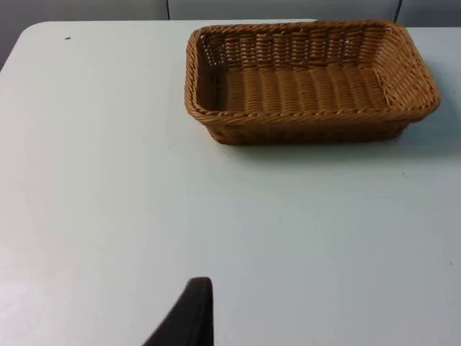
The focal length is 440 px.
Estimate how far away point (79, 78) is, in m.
0.65
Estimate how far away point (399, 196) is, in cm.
50.6
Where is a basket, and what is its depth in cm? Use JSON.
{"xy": [310, 80], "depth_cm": 63.7}
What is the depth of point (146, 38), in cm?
72.4
